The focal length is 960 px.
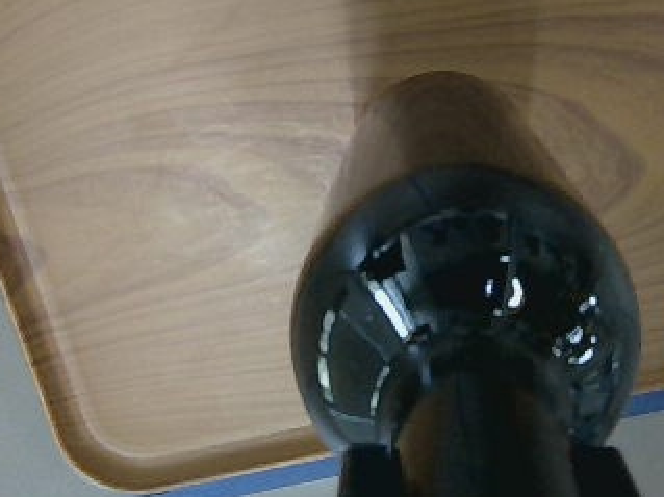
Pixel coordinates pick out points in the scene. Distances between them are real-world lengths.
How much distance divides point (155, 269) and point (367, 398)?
0.218m

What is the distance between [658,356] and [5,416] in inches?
10.71

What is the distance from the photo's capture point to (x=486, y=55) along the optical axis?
0.353 m

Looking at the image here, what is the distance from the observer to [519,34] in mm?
349

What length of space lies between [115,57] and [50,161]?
4.8 centimetres

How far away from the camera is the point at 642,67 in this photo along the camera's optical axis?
1.156 feet

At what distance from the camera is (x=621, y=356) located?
0.623 feet

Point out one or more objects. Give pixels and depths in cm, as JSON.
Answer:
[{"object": "tray", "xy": [150, 184], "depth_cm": 37.6}, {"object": "bottle", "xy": [463, 306], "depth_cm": 17.8}]

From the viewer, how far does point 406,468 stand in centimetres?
15.0

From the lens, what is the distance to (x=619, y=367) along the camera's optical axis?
19.0 cm

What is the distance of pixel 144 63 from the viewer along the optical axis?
0.358 meters

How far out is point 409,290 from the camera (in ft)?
0.598

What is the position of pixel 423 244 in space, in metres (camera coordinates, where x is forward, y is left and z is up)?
(0.185, -0.018, 0.001)

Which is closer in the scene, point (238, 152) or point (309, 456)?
point (238, 152)

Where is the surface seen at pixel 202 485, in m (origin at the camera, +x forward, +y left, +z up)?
(0.430, 0.055, -0.101)

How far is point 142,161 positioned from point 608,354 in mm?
231

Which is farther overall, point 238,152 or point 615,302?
point 238,152

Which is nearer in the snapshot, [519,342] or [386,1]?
[519,342]
